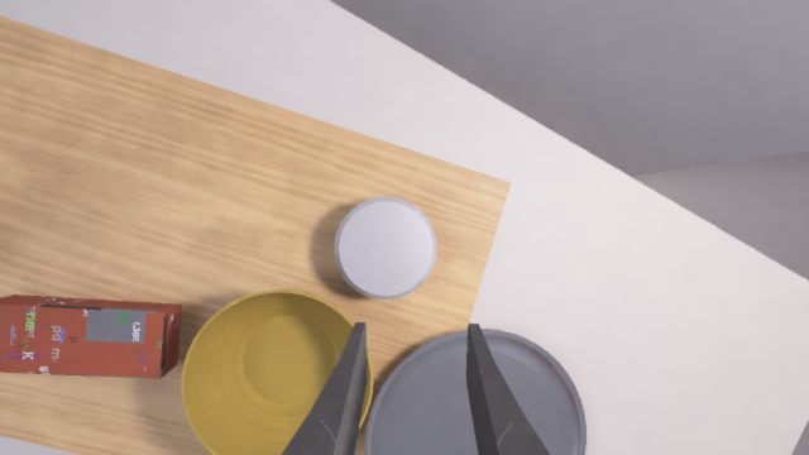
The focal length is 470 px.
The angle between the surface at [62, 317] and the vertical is 90 deg.
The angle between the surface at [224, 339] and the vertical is 31 deg.
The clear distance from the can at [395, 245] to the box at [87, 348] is 135 mm.
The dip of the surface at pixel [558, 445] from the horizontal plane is 7 deg.
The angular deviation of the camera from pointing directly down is 7 deg.
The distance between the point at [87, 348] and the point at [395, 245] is 247 mm.
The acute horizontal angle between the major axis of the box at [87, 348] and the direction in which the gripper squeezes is 4 deg.
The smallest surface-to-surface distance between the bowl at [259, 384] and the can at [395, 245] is 23 mm.
